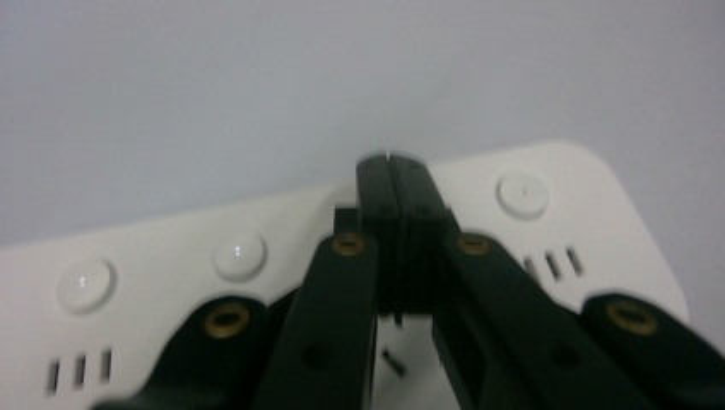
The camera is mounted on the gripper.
**As seen in the photo, which lies farther from the camera: pixel (546, 52) or pixel (452, 180)?**
Pixel (546, 52), it's more distant.

**What's the camera's distance to pixel (575, 77)? [cm]**
Roughly 17.3 centimeters.

**camera-to-pixel (442, 144) minus camera-to-pixel (628, 246)? [cm]**
5.3 centimeters.

**I'm wondering how far pixel (628, 246) is from pixel (452, 180). [cm]**
That's roughly 5.3 centimeters.

